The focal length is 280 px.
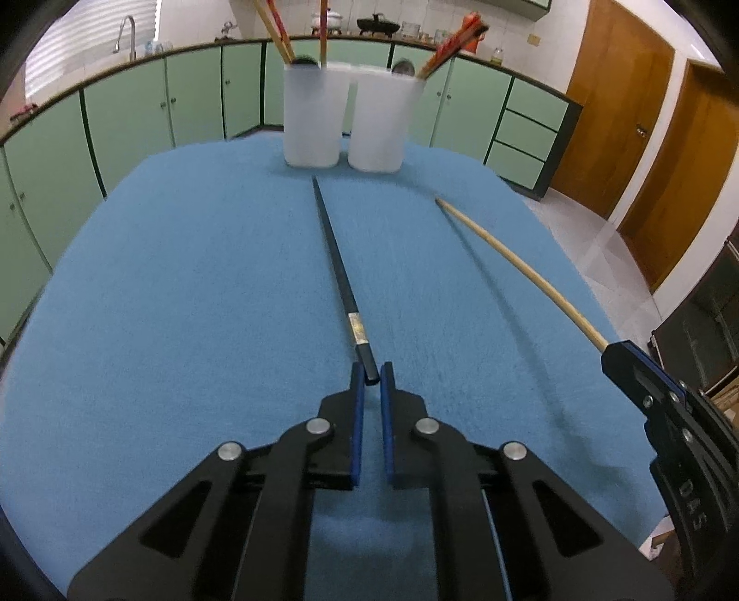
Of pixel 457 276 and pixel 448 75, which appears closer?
pixel 457 276

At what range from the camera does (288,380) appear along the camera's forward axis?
0.139 metres

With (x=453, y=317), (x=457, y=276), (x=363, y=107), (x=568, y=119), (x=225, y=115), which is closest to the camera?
(x=453, y=317)

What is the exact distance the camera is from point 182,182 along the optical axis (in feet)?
0.845

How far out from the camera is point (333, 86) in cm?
22.1

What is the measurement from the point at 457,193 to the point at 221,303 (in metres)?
0.276

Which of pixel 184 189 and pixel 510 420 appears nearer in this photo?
pixel 510 420

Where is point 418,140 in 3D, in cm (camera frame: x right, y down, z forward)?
(30.5, -105.5, 161.1)

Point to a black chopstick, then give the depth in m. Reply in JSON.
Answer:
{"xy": [340, 268], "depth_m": 0.189}

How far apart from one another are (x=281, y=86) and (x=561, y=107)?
6.089ft

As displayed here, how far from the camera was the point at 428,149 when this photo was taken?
0.404 meters

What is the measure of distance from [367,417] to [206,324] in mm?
109

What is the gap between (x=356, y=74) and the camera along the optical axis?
0.702 ft

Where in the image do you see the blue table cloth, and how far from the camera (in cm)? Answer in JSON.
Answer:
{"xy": [162, 301], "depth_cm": 15.6}

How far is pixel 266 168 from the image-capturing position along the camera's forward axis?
287 millimetres

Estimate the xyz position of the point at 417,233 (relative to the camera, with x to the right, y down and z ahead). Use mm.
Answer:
(40, -60, 238)

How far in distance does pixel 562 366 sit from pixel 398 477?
0.165 meters

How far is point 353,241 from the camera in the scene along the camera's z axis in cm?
21.8

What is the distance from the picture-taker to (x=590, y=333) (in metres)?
0.117
